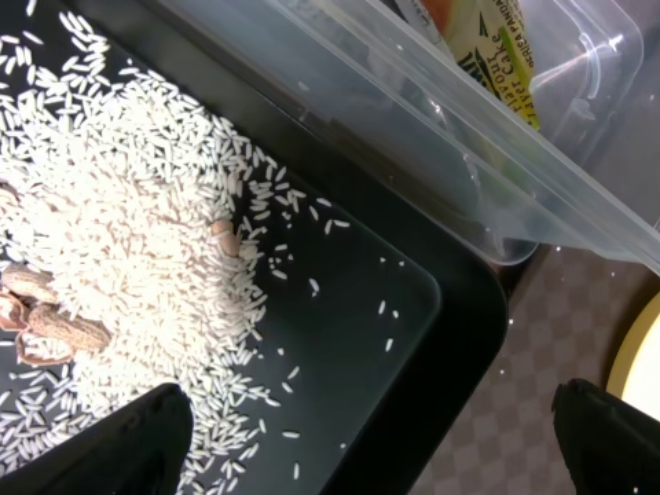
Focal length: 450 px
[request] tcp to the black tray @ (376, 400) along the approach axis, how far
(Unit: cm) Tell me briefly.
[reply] That'd be 8.2 cm.
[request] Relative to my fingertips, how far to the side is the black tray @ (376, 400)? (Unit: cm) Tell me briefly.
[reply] 0.4 cm right, approximately.
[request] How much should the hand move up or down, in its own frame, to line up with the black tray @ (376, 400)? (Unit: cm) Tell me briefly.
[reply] You'd move 8.0 cm down.
